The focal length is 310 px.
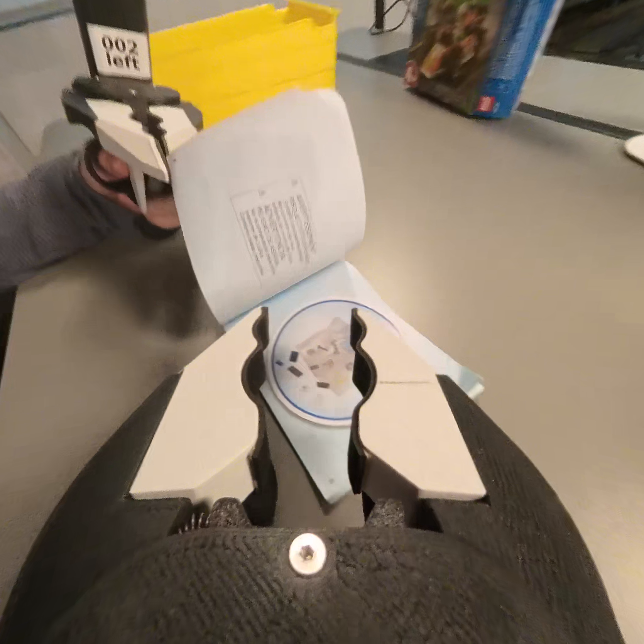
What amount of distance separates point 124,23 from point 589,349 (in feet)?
1.247

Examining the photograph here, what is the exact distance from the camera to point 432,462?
68 mm

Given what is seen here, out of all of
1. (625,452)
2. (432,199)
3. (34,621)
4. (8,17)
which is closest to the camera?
(34,621)

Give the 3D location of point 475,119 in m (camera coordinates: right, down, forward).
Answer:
(0.182, -0.241, 0.396)

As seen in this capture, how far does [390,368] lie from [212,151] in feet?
0.477

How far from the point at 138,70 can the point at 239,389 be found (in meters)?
0.308

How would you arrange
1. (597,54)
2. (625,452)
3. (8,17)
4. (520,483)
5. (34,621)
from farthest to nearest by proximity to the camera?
(597,54) → (8,17) → (625,452) → (520,483) → (34,621)

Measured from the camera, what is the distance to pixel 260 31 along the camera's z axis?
0.529 m

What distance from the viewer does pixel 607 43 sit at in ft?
8.548

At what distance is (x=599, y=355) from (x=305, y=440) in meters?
0.170

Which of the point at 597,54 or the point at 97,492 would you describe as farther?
the point at 597,54

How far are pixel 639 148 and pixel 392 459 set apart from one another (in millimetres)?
403

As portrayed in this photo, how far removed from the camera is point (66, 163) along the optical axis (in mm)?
274

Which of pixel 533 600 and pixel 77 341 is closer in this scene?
pixel 533 600

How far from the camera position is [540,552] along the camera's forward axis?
2.08 inches

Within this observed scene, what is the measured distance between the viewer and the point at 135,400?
0.192 metres

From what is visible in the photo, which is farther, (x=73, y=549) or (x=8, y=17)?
(x=8, y=17)

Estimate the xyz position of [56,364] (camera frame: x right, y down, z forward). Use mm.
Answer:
(-196, 32, 220)

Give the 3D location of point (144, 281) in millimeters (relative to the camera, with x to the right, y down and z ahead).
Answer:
(-159, -35, 271)

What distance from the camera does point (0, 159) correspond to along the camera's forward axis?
1995 millimetres

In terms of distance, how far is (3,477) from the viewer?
6.61 inches

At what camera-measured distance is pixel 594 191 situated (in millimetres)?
277

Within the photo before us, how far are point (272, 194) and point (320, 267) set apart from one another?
0.215 ft
